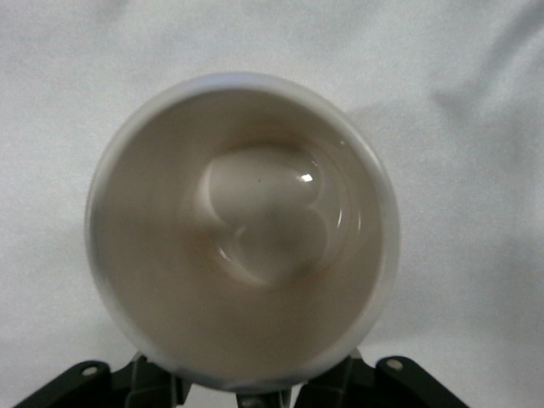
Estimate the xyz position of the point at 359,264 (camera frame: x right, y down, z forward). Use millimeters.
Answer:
(41, 29, 158)

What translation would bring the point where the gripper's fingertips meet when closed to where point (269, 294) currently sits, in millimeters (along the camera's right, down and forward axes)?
(8, -14, 3)

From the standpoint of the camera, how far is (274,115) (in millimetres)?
154

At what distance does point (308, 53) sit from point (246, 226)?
9.4 cm

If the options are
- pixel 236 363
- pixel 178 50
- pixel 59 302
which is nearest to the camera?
pixel 236 363

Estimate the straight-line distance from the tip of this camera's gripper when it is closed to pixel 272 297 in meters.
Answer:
0.02

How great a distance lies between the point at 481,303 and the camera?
163 millimetres

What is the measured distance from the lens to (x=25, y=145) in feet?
0.64

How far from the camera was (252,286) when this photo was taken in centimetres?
17.2

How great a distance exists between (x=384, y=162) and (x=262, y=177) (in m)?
0.06

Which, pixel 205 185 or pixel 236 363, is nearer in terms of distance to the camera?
pixel 236 363

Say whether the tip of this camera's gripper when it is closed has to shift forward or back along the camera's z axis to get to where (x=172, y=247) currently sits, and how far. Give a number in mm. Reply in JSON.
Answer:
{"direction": "back", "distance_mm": 18}

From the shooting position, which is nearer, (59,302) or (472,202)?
(472,202)

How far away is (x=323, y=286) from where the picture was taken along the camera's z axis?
0.515ft

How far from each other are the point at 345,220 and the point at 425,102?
7.0 centimetres

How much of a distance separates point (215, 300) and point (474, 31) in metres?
0.17

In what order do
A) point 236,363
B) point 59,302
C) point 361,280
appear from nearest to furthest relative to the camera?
1. point 236,363
2. point 361,280
3. point 59,302

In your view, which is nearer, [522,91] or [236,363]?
[236,363]

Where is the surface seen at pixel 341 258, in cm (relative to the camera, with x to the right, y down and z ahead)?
(3.4, 2.7, 16.4)

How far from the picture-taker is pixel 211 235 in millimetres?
173

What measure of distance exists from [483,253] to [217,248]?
0.13 m

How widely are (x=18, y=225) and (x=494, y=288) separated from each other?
0.27 m

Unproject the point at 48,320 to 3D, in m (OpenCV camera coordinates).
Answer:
(-0.139, 0.071, 0.200)

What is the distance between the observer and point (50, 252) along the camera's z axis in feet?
0.65

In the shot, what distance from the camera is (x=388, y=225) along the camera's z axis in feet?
0.55

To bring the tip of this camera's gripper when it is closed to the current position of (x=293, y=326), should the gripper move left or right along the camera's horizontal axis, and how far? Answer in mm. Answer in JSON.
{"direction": "right", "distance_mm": 19}

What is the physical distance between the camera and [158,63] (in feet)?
0.58
